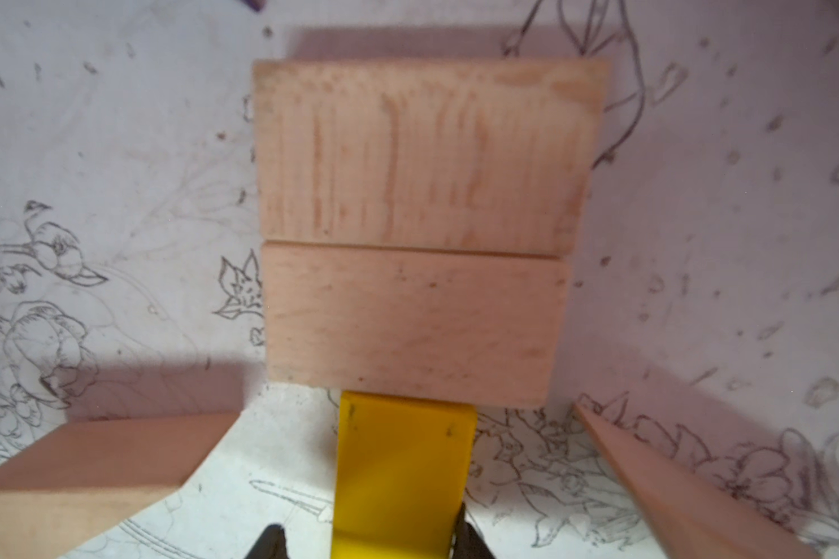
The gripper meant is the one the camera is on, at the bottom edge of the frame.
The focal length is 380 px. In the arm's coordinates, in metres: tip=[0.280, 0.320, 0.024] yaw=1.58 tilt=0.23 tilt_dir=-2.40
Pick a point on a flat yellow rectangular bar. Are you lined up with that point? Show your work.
Flat yellow rectangular bar: pixel (396, 497)
Going straight down, the gripper lands at: (370, 547)
Error right in the image ≈ 0.006 m
Error up in the image ≈ 0.015 m
Image right, in the arm's axes = (cos(yaw), sin(yaw)) = (cos(1.58), sin(1.58)) = (-0.009, 1.000)
Image up, in the arm's axes = (-sin(yaw), cos(yaw)) = (-1.000, -0.009)
Move = error right × image right + error up × image up = 0.006 × (-0.009, 1.000) + 0.015 × (-1.000, -0.009) = (-0.015, 0.006) m
Target = tip + move = (0.280, 0.320) + (-0.015, 0.006) = (0.265, 0.326) m
Distance to move = √((-0.015)² + 0.006²) = 0.016 m
Lined up (within 0.02 m)? 0.016 < 0.02, so yes
